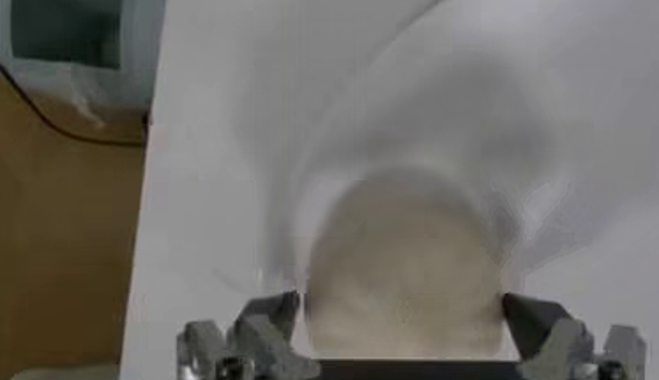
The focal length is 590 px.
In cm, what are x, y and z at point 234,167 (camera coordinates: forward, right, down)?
(27.3, -4.3, -1.1)

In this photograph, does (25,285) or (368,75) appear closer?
(368,75)

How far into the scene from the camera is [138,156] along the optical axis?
1092 millimetres

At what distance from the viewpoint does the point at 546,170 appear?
0.243 meters

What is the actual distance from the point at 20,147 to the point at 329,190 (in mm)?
1079

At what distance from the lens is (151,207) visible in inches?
11.00

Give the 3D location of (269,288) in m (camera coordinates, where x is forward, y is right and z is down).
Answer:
(0.254, -0.025, 0.042)

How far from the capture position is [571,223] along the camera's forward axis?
0.243 m

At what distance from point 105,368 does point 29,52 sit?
596mm

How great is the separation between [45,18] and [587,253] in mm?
851

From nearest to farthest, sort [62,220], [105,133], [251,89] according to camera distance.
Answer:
[251,89] → [105,133] → [62,220]

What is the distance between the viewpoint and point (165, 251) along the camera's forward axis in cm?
27.9

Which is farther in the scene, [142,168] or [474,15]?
[142,168]

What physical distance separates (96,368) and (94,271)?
18.1 cm

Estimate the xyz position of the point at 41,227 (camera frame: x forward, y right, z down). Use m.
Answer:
(1.147, -0.540, 0.069)

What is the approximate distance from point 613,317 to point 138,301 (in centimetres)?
21.3

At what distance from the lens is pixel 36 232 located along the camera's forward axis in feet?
3.773

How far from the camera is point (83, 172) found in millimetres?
1124

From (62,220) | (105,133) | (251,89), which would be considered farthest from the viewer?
(62,220)

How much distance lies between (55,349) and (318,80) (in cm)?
108.9

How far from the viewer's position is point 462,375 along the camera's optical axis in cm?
16.0

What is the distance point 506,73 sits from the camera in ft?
0.772

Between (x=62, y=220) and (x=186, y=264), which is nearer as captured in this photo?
(x=186, y=264)
